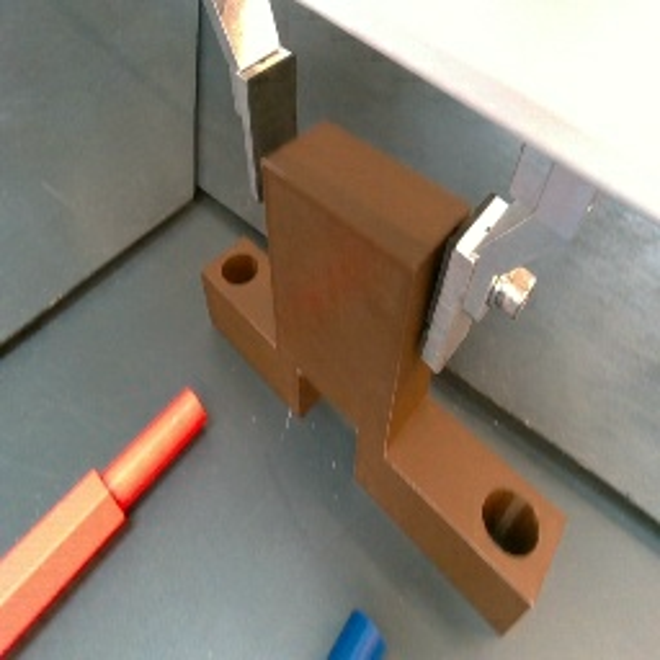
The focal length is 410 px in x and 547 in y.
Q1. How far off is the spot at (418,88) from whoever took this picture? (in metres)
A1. 0.218 metres

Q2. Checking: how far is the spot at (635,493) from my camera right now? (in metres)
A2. 0.167 metres

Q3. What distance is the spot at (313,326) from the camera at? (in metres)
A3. 0.153 metres

